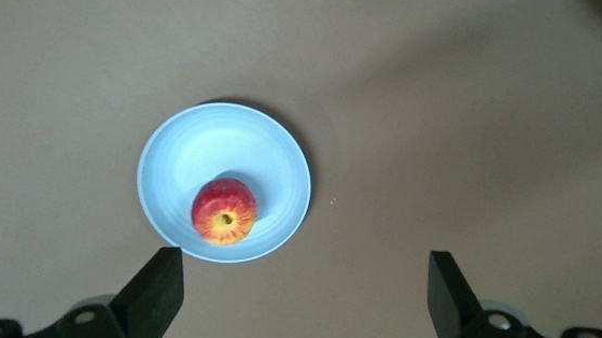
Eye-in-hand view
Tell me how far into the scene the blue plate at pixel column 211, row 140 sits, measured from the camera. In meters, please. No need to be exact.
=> about 0.49 m
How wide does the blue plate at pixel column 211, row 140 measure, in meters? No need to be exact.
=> about 0.20 m
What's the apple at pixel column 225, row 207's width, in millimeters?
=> about 69 mm
